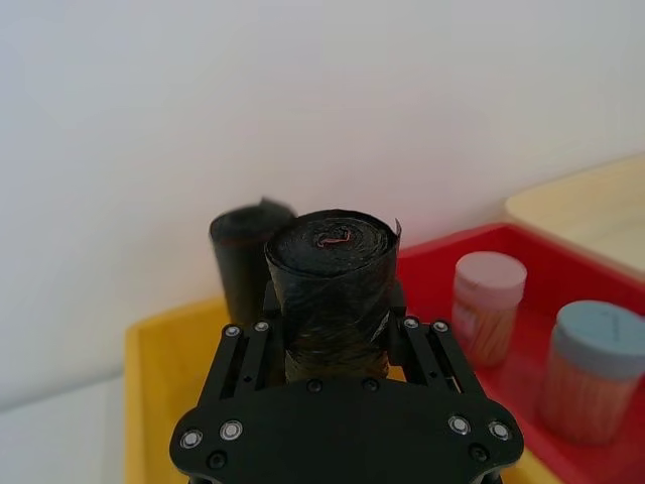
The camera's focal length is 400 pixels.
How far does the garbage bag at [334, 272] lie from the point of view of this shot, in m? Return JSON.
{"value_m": 0.140}
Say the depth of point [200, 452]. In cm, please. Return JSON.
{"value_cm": 10.0}
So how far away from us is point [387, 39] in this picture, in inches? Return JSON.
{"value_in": 12.2}
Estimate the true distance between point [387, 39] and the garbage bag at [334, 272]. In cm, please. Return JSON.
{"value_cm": 24.5}
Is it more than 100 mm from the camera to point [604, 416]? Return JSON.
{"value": true}
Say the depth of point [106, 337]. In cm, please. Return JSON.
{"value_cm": 33.2}
